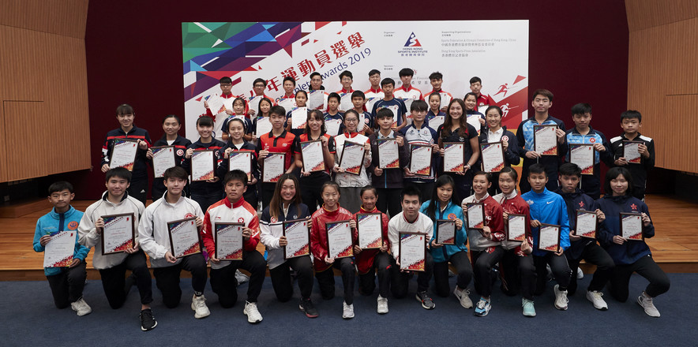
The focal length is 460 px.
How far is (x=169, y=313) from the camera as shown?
363 centimetres

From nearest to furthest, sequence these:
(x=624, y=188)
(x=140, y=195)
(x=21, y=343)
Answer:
(x=21, y=343) → (x=624, y=188) → (x=140, y=195)

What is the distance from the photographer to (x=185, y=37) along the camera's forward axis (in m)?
7.31

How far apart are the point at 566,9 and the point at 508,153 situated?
165 inches

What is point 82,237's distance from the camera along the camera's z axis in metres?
3.52

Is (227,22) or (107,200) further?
(227,22)

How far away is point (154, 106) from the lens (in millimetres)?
7684

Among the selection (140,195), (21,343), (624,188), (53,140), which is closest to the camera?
(21,343)

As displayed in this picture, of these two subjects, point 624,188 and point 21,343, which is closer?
point 21,343

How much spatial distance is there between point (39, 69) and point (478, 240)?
674cm

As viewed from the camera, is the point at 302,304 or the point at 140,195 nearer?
the point at 302,304

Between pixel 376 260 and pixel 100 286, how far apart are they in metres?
2.54

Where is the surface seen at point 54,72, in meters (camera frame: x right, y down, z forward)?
(-4.53, -1.56, 7.08)

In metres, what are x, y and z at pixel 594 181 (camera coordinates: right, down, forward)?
(2.35, 0.08, 4.42)

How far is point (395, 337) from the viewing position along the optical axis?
3199 mm

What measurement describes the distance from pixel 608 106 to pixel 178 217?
23.3 ft

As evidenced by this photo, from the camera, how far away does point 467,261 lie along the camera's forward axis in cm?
379

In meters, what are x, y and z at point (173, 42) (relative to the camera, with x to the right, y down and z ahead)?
(-2.87, -2.14, 7.53)

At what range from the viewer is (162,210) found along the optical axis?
3641 millimetres

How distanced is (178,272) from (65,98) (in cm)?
514

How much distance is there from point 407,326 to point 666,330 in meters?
1.81

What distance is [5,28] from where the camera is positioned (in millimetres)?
6305

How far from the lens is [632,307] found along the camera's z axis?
3.62 metres
